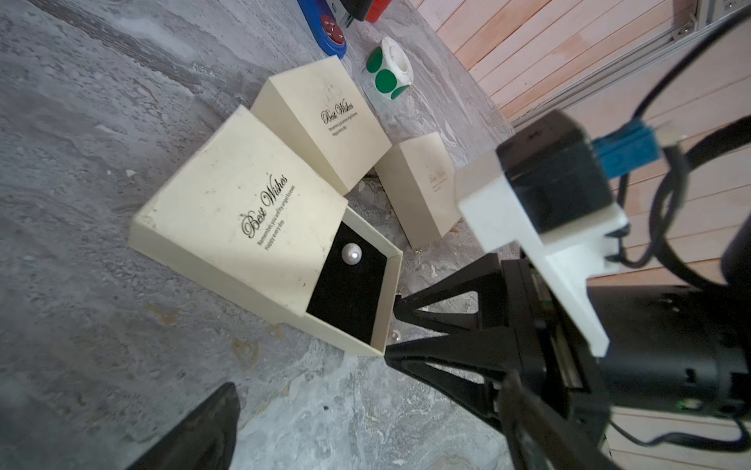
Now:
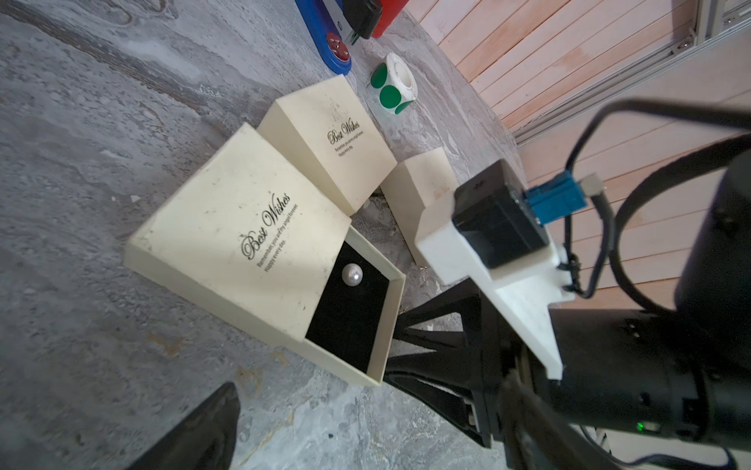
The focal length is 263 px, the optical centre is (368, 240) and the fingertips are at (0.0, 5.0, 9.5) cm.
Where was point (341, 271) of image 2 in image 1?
[341, 250]
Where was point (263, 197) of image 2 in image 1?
[261, 178]
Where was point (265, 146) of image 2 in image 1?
[262, 128]
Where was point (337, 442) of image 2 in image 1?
[332, 414]
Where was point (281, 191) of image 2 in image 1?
[278, 173]
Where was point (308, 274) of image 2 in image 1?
[307, 253]
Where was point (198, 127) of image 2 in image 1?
[192, 105]
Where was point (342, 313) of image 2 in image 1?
[342, 290]
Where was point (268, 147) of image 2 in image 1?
[265, 130]
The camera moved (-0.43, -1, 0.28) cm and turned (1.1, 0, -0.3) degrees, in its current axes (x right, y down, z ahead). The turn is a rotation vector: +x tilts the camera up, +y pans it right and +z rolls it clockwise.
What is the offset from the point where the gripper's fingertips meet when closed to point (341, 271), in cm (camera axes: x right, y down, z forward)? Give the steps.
Same point in image 1: (341, 250)
Lens distortion: small, but non-square pixels can throw off triangulation
Depth by eye ≈ 17.1 cm
Right of the camera = (x − centre x) × depth ÷ focal length = (341 − 368) × 17.1 ÷ 263 = -1.8 cm
Down from the camera = (y − centre y) × depth ÷ focal length = (271 − 240) × 17.1 ÷ 263 = 2.0 cm
Offset = (right, down, depth) − fingertips = (-1.8, 2.0, 17.1) − (0.0, 5.0, 9.5) = (-1.8, -3.0, 7.6) cm
Is that point where the fingertips would close? no
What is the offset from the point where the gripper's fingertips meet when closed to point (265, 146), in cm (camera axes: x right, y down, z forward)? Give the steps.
Same point in image 1: (262, 128)
Lens distortion: small, but non-square pixels can throw off triangulation
Depth by eye ≈ 14.0 cm
Right of the camera ≈ -5.5 cm
Down from the camera ≈ -4.7 cm
Offset = (right, down, depth) − fingertips = (-5.5, -4.7, 14.0) − (0.0, 5.0, 9.5) = (-5.5, -9.7, 4.5) cm
Is that point where the fingertips would close? no
